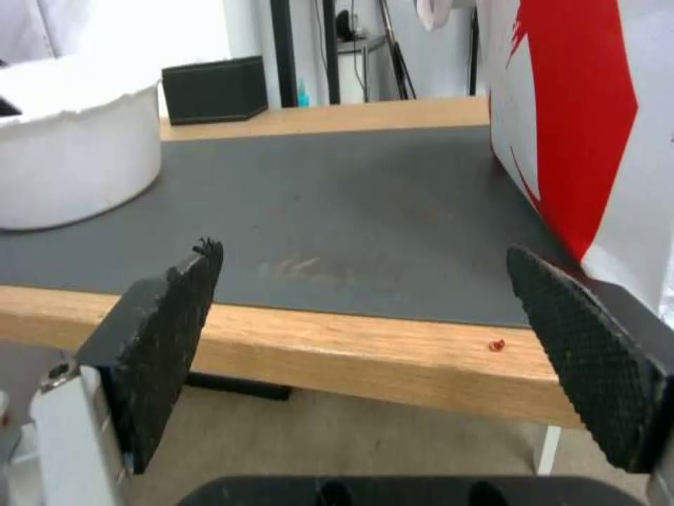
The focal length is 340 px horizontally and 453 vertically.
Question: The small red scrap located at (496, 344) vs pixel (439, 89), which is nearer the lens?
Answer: the small red scrap located at (496, 344)

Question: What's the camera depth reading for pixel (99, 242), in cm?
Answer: about 34.0 cm

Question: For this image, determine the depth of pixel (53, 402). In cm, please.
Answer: about 6.3 cm

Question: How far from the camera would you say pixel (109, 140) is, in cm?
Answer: about 37.3 cm

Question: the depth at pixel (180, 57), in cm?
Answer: about 87.8 cm

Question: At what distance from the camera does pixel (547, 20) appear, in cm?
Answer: about 17.3 cm

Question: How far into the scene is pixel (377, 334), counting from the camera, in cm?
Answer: about 19.3 cm

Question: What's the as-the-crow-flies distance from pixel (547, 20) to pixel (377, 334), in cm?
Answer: about 15.1 cm

